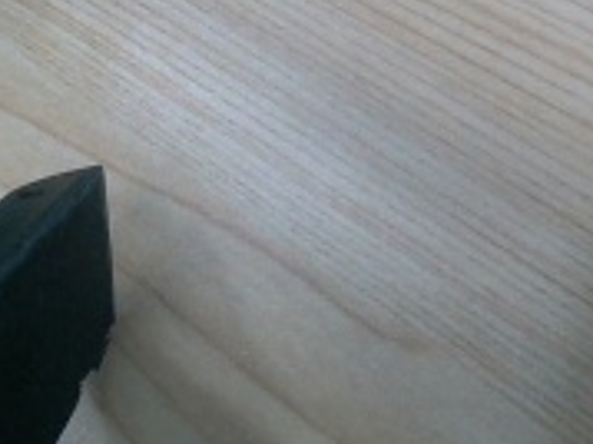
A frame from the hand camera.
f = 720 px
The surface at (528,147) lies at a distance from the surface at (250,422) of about 6cm.
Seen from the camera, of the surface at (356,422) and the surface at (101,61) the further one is the surface at (101,61).
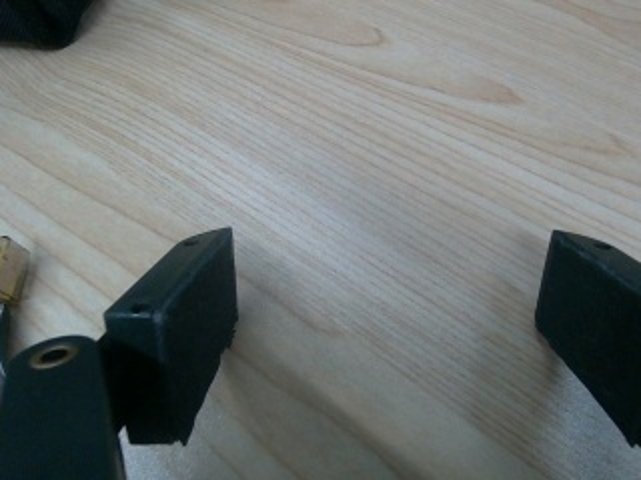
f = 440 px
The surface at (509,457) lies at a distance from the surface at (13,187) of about 14cm.
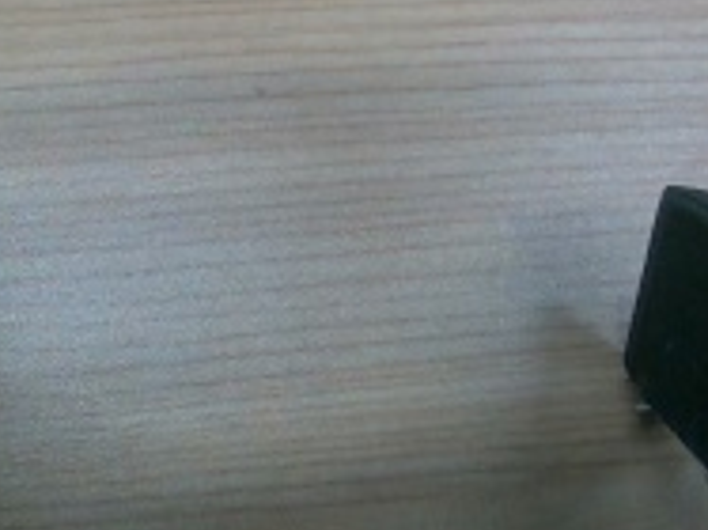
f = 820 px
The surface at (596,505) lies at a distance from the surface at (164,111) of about 7cm.
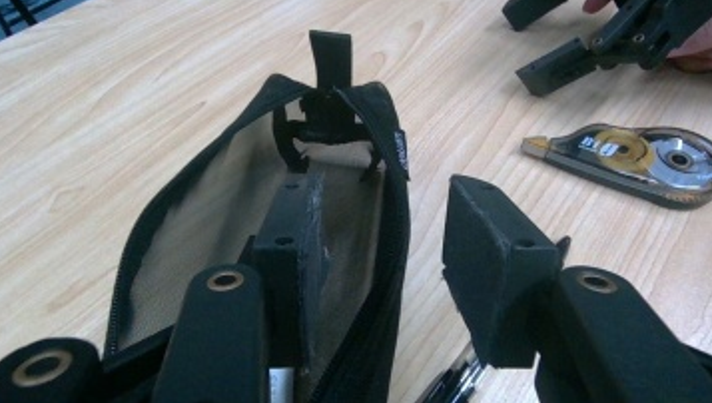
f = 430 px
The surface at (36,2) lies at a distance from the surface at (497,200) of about 191cm.
